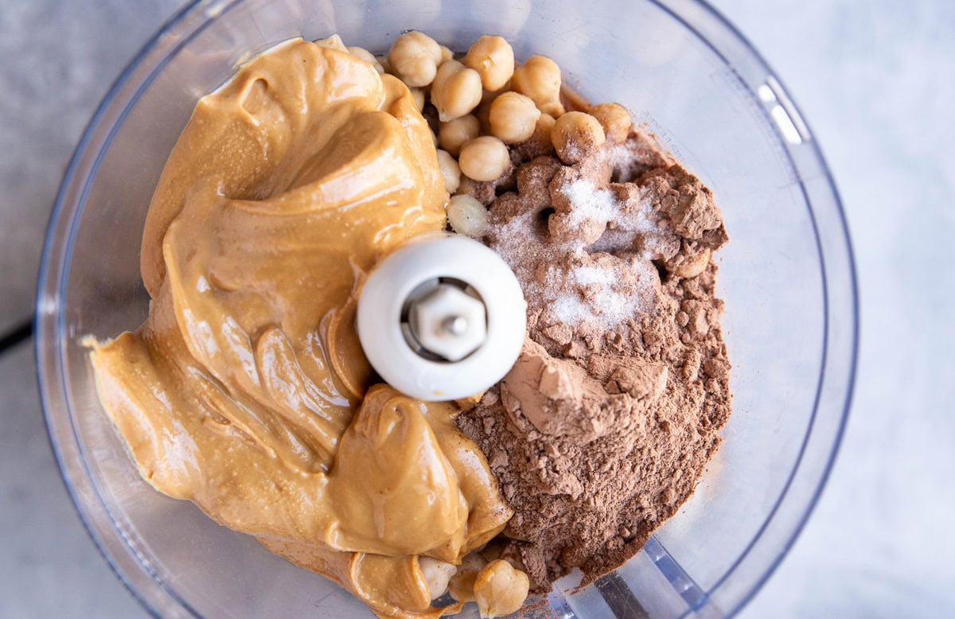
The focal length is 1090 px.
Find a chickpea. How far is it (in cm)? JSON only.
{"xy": [454, 90], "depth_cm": 23.5}
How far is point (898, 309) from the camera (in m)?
0.286
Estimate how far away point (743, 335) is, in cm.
25.0
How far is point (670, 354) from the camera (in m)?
0.229
